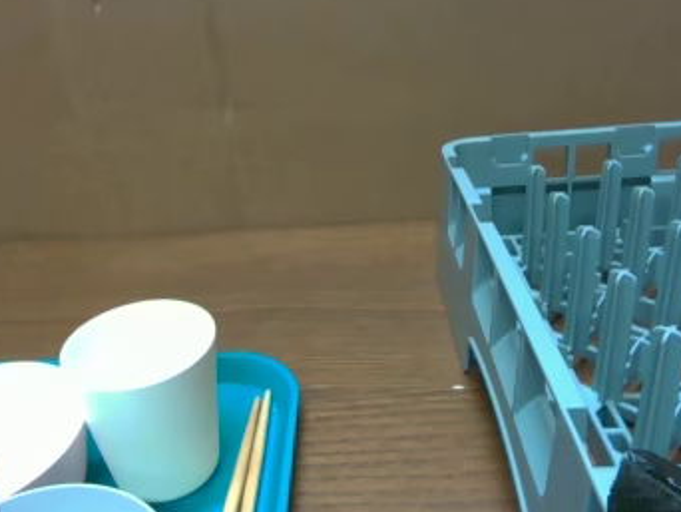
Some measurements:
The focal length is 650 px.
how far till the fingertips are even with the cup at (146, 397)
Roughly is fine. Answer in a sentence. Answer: To be level with the cup at (146, 397), the gripper must still advance 0.16m.
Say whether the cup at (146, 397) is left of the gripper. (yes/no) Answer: Yes
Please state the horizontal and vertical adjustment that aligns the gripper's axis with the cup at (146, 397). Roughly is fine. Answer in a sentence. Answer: To line the gripper up with the cup at (146, 397) in its own frame, it should move 0.07m to the left and 0.11m down.
